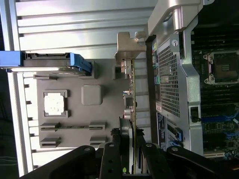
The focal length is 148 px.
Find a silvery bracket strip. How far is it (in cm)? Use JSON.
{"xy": [126, 46], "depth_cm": 12.6}
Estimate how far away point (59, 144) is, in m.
0.349
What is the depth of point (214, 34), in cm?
32.8
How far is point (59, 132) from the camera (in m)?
0.347
